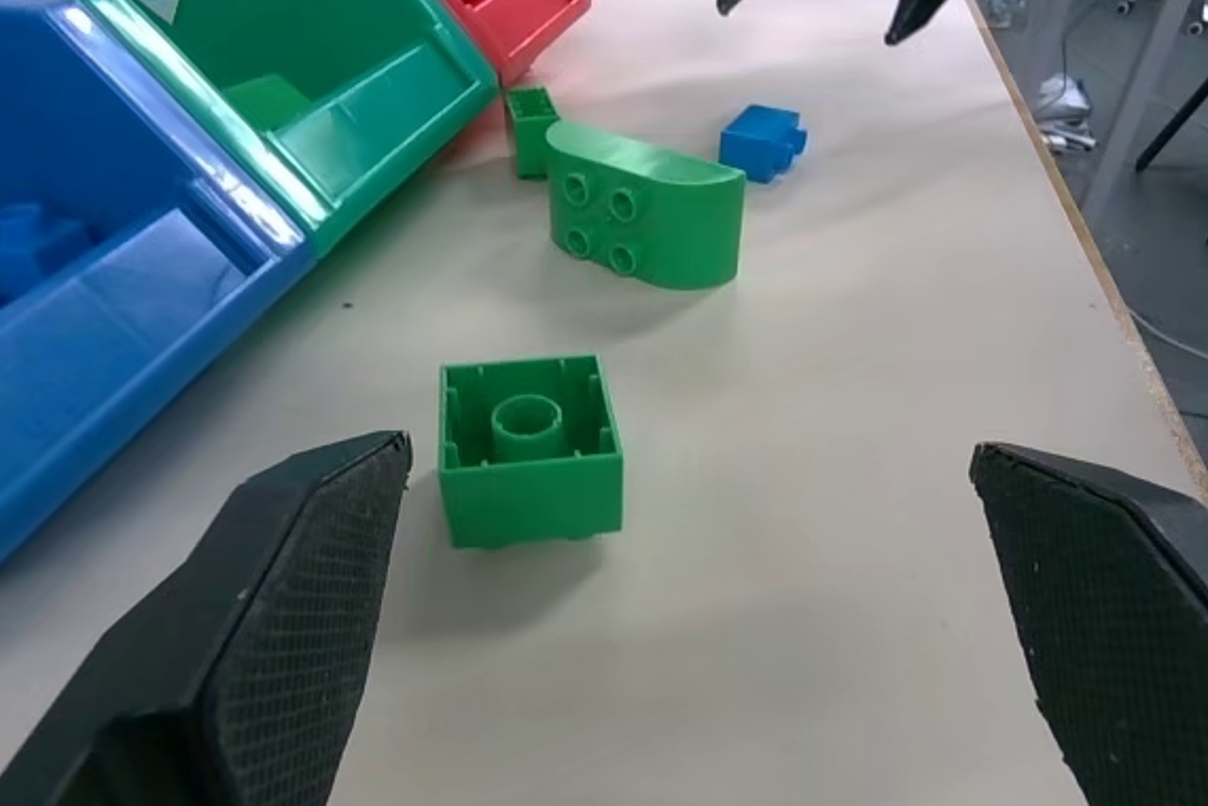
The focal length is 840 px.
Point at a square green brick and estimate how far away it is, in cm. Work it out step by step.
Pixel: (530, 448)
Endpoints: (522, 360), (536, 540)
Span in the image = sqrt((536 - 522)^2 + (540 - 360)^2) = 181 px
Real span ≈ 3.5 cm
Depth = focal length * real span / span in the image = 840 * 3.5 / 181 = 16.2 cm
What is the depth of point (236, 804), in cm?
6.1
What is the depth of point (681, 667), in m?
0.138
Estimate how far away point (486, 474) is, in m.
0.141
